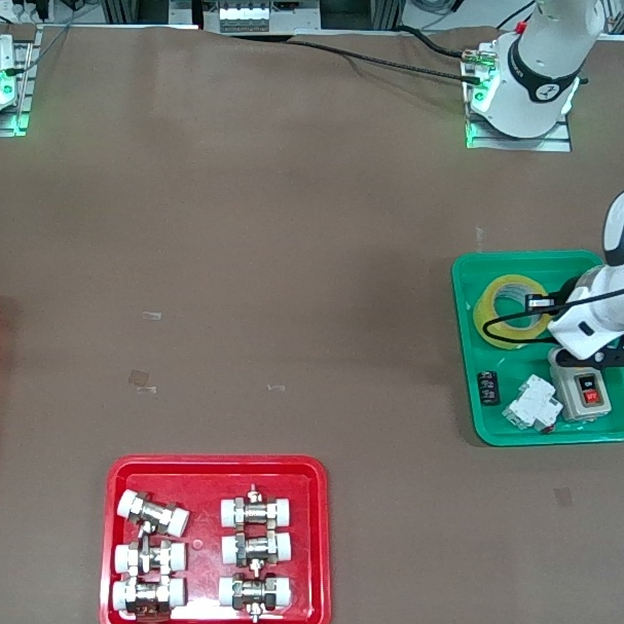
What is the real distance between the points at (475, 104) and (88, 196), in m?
0.746
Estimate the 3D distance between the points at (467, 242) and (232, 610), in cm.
73.9
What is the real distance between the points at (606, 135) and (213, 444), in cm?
93.9
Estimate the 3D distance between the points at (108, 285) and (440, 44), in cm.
78.9
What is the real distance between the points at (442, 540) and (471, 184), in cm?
64.1
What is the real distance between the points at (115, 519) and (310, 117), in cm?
81.1
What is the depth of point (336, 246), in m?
1.189
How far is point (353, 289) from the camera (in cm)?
116.2
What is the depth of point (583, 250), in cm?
115.8
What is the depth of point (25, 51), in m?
1.329
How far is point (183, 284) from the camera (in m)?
1.166
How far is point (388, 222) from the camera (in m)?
1.203
